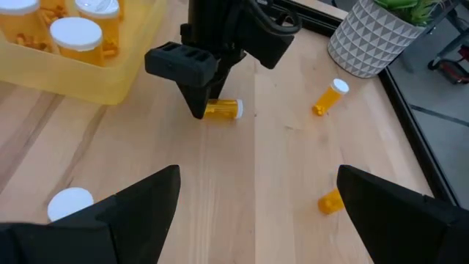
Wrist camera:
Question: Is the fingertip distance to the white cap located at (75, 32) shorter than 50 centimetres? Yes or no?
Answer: yes

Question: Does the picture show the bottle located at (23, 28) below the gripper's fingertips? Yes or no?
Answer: no

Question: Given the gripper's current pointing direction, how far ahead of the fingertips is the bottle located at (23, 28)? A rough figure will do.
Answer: 0.18 metres

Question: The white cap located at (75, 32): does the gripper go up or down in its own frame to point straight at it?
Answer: up

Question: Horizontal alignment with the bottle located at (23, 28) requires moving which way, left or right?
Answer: left

